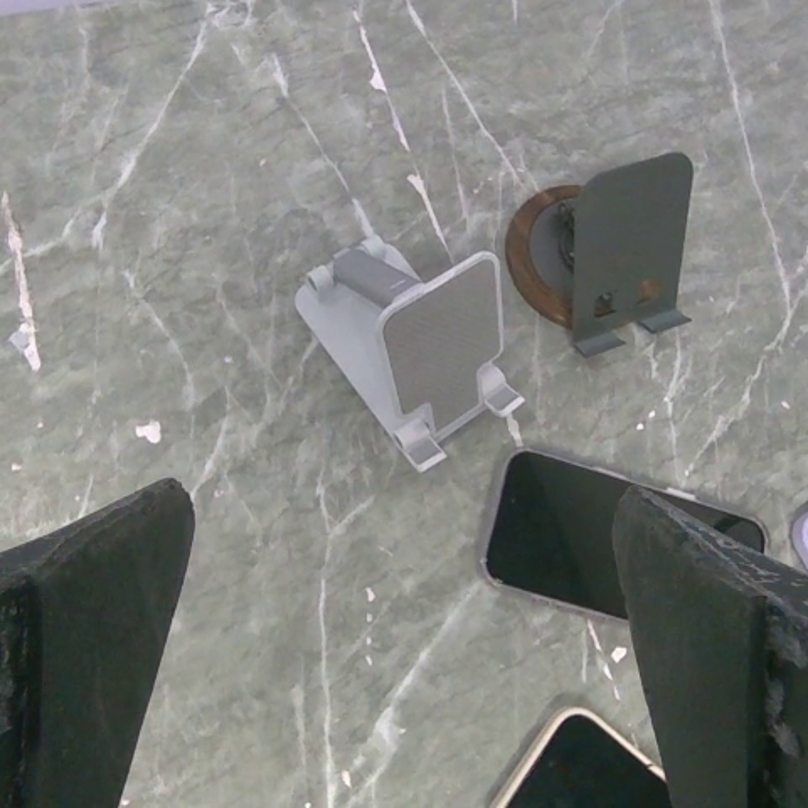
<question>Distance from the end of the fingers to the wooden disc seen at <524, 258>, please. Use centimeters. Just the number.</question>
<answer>29.5</answer>
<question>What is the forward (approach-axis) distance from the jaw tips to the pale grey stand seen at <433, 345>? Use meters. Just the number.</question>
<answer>0.145</answer>
